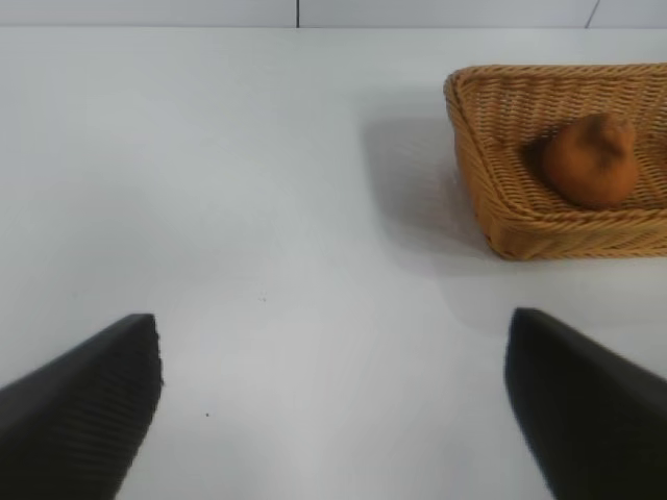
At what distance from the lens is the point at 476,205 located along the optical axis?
44.5 cm

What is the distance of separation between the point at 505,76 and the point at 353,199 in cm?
18.0

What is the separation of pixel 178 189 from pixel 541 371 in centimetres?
41.4

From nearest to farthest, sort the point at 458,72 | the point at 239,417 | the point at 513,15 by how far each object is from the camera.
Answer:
the point at 239,417
the point at 458,72
the point at 513,15

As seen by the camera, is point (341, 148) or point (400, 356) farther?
point (341, 148)

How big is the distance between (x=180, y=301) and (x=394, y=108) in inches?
12.01

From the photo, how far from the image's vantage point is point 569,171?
490mm

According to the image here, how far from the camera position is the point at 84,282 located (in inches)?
15.96

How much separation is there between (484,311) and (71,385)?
36.3cm

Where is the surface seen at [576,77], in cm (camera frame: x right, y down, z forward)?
(21.8, -14.6, 50.0)

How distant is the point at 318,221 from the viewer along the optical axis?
461mm

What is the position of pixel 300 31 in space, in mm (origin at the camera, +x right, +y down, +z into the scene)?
(-48, -248, 655)

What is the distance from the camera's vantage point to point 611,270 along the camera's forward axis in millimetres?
450

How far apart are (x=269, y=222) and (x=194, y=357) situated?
5.23 inches

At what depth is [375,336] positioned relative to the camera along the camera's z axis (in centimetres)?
39.4

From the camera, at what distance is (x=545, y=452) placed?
0.107 meters

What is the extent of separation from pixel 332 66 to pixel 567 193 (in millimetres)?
291

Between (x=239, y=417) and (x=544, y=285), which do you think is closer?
(x=239, y=417)

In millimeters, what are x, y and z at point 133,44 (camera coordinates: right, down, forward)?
(-233, -217, 612)

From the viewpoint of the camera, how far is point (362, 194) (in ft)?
1.593

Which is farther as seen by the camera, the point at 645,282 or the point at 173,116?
the point at 173,116

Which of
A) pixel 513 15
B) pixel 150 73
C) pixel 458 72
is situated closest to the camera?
pixel 458 72

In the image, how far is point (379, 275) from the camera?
0.430m
